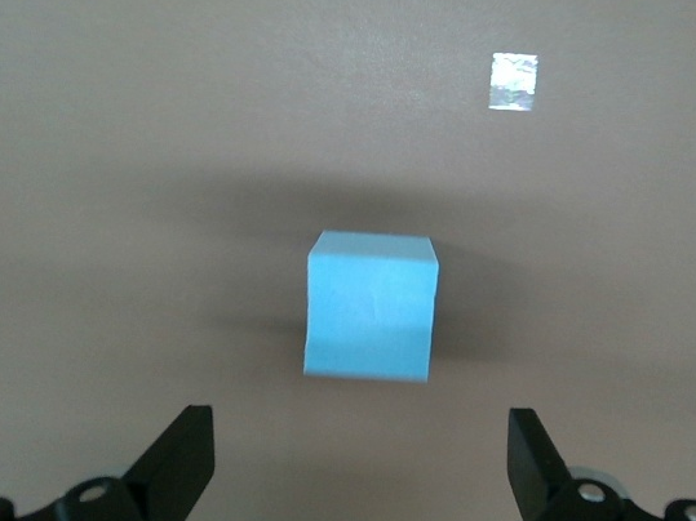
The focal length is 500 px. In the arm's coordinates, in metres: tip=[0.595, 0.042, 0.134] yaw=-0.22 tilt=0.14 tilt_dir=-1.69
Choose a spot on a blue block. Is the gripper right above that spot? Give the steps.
Blue block: at (371, 307)
Where the gripper would land: (369, 327)
Error right in the image ≈ 0.001 m
Error up in the image ≈ 0.010 m
Image right, in the arm's axes = (cos(yaw), sin(yaw)) = (cos(-0.22), sin(-0.22)) = (0.976, -0.218)
Image up, in the arm's axes = (-sin(yaw), cos(yaw)) = (0.218, 0.976)
Move = error right · image right + error up · image up = 0.001 · (0.976, -0.218) + 0.010 · (0.218, 0.976) = (0.003, 0.010) m
Goal = tip + move = (0.595, 0.042) + (0.003, 0.010) = (0.598, 0.052) m
Distance to move = √(0.003² + 0.010²) = 0.010 m
Lined up (within 0.02 m)? 0.010 < 0.02, so yes
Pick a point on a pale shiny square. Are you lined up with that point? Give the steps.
Pale shiny square: at (515, 83)
Where the gripper would land: (369, 327)
Error right in the image ≈ 0.082 m
Error up in the image ≈ 0.114 m
Image right, in the arm's axes = (cos(yaw), sin(yaw)) = (cos(-0.22), sin(-0.22)) = (0.976, -0.218)
Image up, in the arm's axes = (-sin(yaw), cos(yaw)) = (0.218, 0.976)
Move = error right · image right + error up · image up = 0.082 · (0.976, -0.218) + 0.114 · (0.218, 0.976) = (0.105, 0.093) m
Goal = tip + move = (0.595, 0.042) + (0.105, 0.093) = (0.700, 0.135) m
Distance to move = √(0.105² + 0.093²) = 0.140 m
Lined up (within 0.02 m)? 0.140 ≥ 0.02, so no
